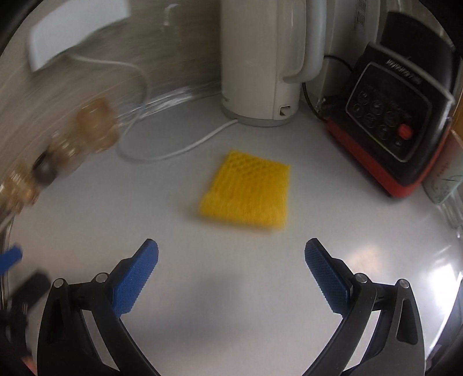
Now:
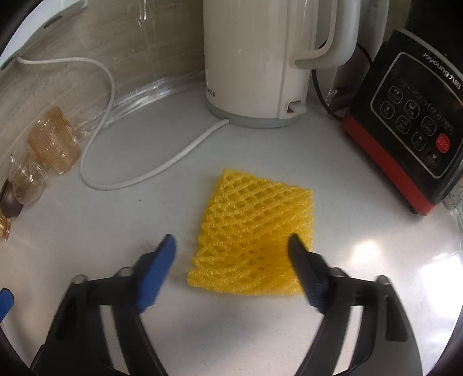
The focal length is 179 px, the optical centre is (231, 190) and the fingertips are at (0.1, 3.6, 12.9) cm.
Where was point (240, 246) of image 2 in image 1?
[237, 193]
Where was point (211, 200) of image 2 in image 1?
[220, 168]
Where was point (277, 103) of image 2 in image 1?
[272, 107]
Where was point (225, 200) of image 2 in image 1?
[229, 167]
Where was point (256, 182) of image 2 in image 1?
[251, 157]
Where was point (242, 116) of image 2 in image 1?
[247, 117]
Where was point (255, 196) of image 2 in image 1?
[249, 166]
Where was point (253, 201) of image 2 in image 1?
[247, 169]
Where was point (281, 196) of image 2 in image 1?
[267, 167]
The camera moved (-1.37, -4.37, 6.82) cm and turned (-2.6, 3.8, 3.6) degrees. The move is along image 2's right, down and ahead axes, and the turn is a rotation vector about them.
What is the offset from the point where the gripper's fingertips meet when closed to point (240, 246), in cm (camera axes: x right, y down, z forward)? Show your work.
In image 1: (237, 193)
Lens distortion: small
Corrected for the turn = (237, 193) rotated by (2.6, -3.8, -3.6) degrees = (225, 185)
Shift in y = 185 - 246 = -61 px
Pixels from centre = 185 - 190 = -5 px
Depth = (focal length * move down - pixels from centre * move ahead) / shift = (179 * (-4.37) - (-5) * 6.82) / (-61) = (-782.23 - (-34.1)) / (-61) = -748.13 / (-61) = 12.3 cm
Right of the camera: about 0.7 cm
Down from the camera: about 4.0 cm
Offset = (right, down, depth) - fingertips = (0.7, 4.0, 12.3) - (0.1, 3.6, 12.9) = (0.6, 0.4, -0.6) cm
Would closing now pinch that exact spot? yes
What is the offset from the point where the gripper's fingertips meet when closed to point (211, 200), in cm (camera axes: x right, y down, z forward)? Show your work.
In image 1: (220, 168)
Lens distortion: small
Corrected for the turn = (220, 168) rotated by (2.6, -3.8, -3.6) degrees = (206, 161)
Shift in y = 161 - 200 = -39 px
Pixels from centre = 161 - 190 = -29 px
Depth = (focal length * move down - pixels from centre * move ahead) / shift = (179 * (-4.37) - (-29) * 6.82) / (-39) = (-782.23 - (-197.78)) / (-39) = -584.45 / (-39) = 15.0 cm
Right of the camera = (x - centre x) * depth / focal length = (211 - 231) * 15.0 / 179 = -1.7 cm
Down from the camera = (y - centre y) * depth / focal length = (200 - 190) * 15.0 / 179 = 0.8 cm
Offset = (right, down, depth) - fingertips = (-1.7, 0.8, 15.0) - (0.1, 3.6, 12.9) = (-1.8, -2.8, 2.1) cm
Would closing now pinch that exact spot? no
